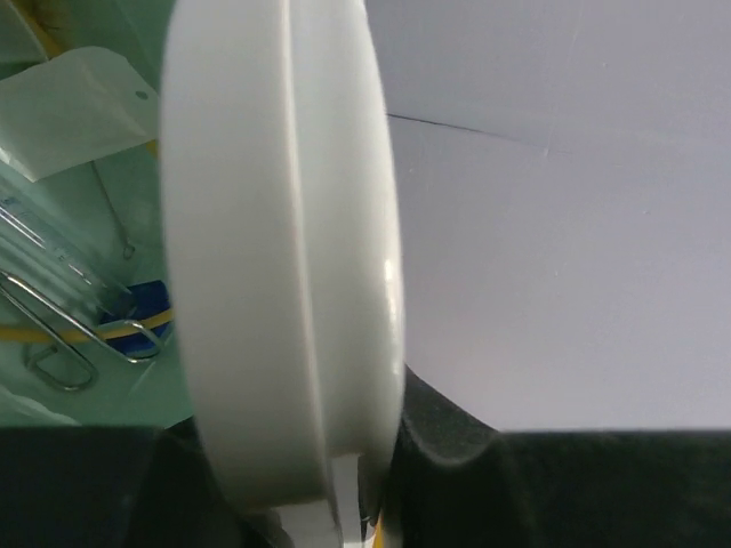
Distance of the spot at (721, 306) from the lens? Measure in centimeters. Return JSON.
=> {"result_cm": 52.3}
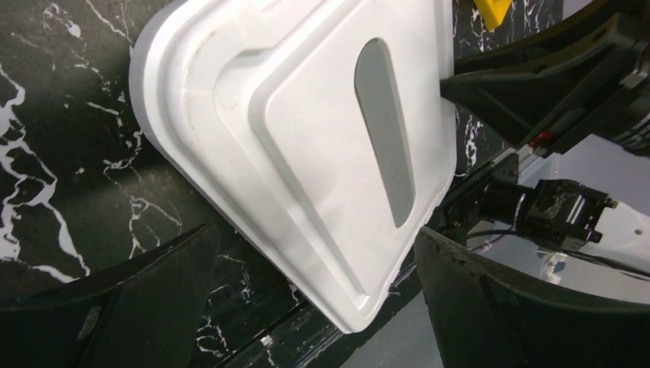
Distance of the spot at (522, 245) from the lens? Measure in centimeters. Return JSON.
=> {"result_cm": 67.8}
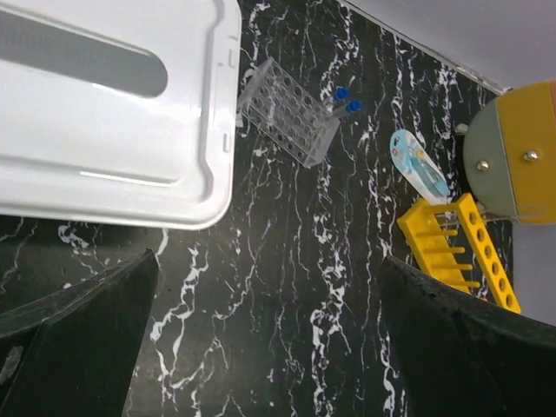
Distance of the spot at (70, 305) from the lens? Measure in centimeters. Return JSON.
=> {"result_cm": 8.6}
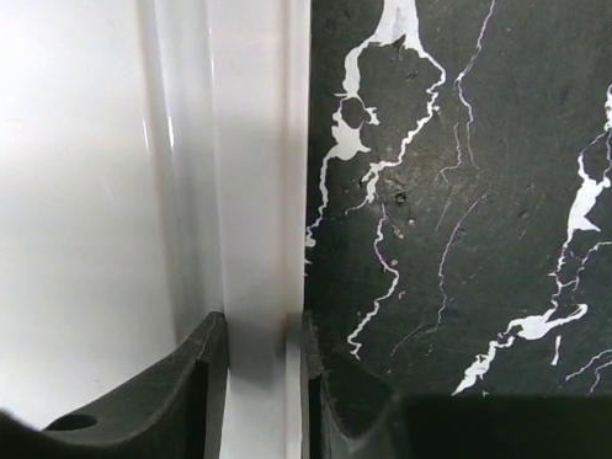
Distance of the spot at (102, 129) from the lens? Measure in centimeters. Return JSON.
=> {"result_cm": 13.0}
